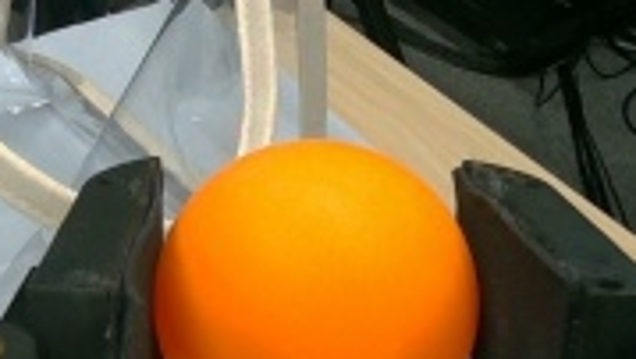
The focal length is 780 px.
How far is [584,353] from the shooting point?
0.075 m

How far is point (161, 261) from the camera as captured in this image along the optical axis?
0.093m

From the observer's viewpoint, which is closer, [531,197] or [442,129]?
[531,197]

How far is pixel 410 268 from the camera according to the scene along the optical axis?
0.088 metres

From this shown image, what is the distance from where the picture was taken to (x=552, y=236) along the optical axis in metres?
0.083

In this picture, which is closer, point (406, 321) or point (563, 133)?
point (406, 321)

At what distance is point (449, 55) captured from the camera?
65.82 inches

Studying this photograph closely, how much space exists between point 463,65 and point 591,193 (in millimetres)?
400

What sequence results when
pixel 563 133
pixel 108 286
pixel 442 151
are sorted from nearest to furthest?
pixel 108 286 < pixel 442 151 < pixel 563 133

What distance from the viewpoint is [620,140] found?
156.6 cm

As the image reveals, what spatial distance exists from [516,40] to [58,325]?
1668 millimetres

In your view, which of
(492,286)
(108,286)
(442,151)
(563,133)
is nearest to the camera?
(108,286)

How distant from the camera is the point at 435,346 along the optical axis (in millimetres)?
88

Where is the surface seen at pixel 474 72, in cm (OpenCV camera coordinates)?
(32.6, -22.5, 166.9)

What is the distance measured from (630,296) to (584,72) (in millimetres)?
1753

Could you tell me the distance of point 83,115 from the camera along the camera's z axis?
1.421 ft

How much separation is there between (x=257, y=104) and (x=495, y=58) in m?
1.532

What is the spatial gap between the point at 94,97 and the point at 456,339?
1.245ft

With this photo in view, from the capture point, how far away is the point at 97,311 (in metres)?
0.071

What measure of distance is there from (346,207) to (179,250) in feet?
0.067

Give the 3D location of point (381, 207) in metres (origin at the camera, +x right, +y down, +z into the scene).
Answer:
(0.007, 0.003, 0.090)

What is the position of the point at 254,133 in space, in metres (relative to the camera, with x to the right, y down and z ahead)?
(-0.016, -0.011, 0.189)
